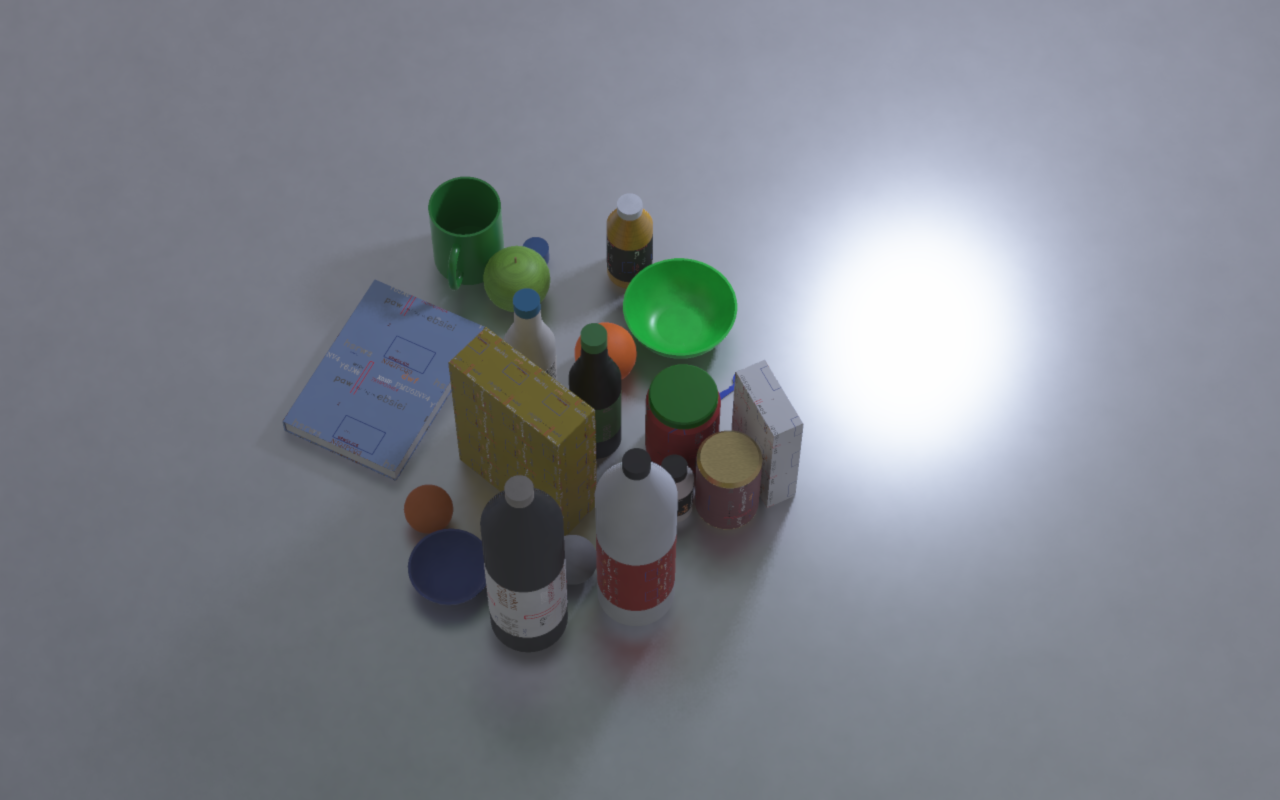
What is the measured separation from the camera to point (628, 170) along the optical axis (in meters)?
3.277

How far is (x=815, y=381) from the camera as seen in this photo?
3.126 metres

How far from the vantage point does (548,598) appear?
2.847 meters

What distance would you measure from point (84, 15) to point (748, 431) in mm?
1079

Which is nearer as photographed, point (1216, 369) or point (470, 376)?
point (470, 376)

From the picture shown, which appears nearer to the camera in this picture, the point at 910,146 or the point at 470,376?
the point at 470,376

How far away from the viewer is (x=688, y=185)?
3.266m

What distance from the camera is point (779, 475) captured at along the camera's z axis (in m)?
2.983

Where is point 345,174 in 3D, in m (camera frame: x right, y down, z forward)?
(-0.367, -0.281, 3.273)

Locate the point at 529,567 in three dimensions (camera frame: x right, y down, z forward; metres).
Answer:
(-0.116, 0.176, 2.764)

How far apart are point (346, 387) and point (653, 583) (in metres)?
0.471

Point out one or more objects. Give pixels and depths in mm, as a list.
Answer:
- box [523,425]: 2852 mm

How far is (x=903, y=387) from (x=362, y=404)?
64.1 centimetres

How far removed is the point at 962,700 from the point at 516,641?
19.73 inches

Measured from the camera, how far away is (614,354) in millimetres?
3071

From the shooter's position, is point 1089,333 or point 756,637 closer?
point 756,637

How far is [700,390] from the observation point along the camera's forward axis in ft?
9.779

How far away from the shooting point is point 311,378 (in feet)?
10.167
